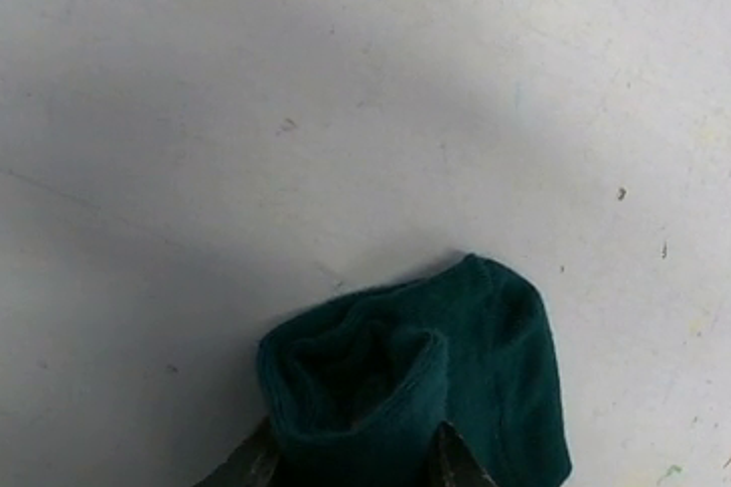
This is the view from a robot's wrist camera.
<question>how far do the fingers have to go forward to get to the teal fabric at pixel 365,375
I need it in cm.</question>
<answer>1.2</answer>
